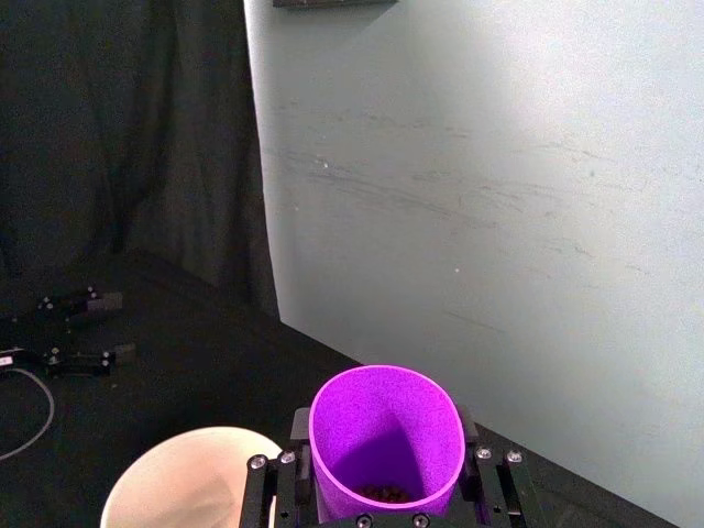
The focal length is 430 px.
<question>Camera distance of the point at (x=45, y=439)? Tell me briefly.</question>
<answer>44.7 cm from the camera.</answer>
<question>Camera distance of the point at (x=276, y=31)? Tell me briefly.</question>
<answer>88.1 cm from the camera.</answer>
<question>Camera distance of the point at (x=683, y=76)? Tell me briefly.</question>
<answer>51.5 cm from the camera.</answer>
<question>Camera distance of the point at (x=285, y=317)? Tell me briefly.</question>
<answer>115.1 cm from the camera.</answer>
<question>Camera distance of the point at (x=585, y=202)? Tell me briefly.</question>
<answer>62.1 cm from the camera.</answer>
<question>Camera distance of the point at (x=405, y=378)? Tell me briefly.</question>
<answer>15.8 cm from the camera.</answer>
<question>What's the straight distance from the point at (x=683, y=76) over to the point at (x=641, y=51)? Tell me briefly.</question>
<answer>Roughly 5.7 cm in a straight line.</answer>
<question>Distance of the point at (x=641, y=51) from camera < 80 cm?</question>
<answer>Yep</answer>
